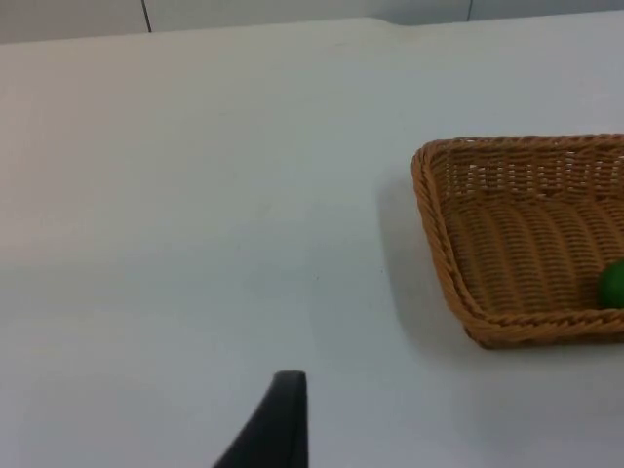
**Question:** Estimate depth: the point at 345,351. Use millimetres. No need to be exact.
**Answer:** About 443 millimetres from the camera.

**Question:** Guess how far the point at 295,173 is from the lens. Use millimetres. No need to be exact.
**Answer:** The point at 295,173 sits about 573 millimetres away.

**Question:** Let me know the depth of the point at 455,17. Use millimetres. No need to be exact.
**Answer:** Around 795 millimetres.

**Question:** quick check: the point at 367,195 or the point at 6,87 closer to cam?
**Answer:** Going with the point at 367,195.

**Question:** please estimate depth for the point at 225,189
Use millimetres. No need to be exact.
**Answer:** It's 558 millimetres away.

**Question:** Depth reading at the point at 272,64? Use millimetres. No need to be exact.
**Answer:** Somewhere near 697 millimetres.

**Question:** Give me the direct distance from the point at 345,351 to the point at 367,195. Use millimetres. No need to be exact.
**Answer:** About 168 millimetres.

